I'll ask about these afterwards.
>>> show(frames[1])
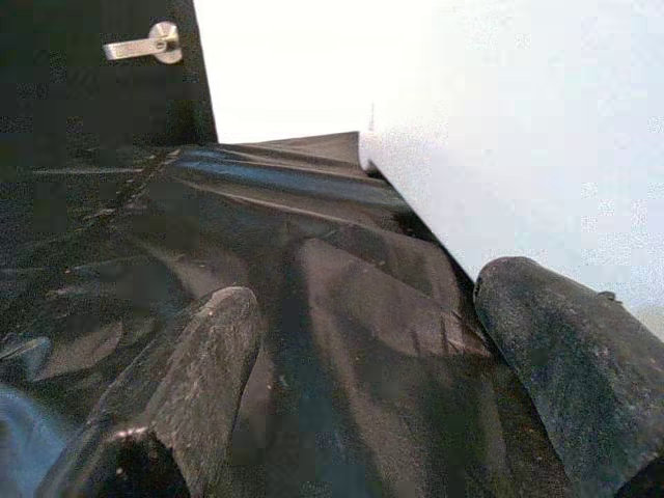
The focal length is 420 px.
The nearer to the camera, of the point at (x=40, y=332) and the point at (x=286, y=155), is the point at (x=40, y=332).
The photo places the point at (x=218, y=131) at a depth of 65.1 cm.
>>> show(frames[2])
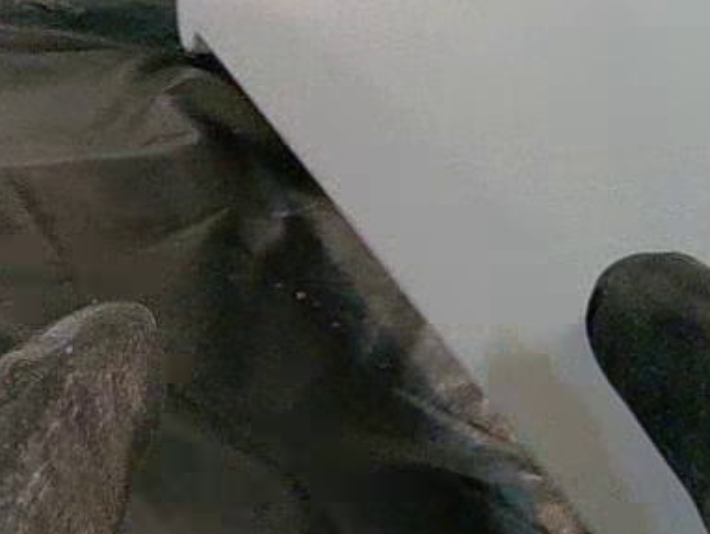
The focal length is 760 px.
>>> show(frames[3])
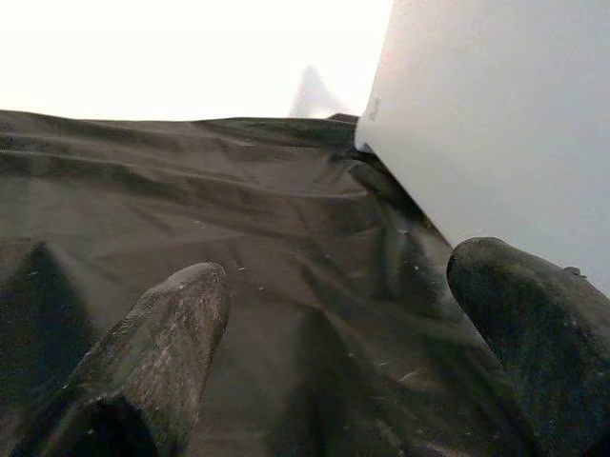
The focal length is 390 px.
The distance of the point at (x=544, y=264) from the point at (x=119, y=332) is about 8.1 cm.
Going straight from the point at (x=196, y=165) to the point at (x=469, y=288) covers 31.1 cm.
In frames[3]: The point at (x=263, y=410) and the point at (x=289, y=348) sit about 3.5 cm from each other.
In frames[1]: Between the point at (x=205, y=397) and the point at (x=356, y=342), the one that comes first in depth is the point at (x=205, y=397).
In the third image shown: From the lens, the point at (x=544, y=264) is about 7.7 cm away.
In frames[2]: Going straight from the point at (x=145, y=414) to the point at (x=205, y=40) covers 25.8 cm.
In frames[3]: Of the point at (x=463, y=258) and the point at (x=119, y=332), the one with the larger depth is the point at (x=463, y=258).
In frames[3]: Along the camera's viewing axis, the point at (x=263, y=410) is 15.7 cm out.
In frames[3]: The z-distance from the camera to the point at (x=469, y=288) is 9.3 cm.
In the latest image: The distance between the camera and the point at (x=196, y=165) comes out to 36.0 cm.
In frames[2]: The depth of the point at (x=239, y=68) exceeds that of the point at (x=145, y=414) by 18.1 cm.
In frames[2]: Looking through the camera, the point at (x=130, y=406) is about 9.0 cm away.
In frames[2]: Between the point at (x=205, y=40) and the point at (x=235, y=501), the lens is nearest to the point at (x=235, y=501).
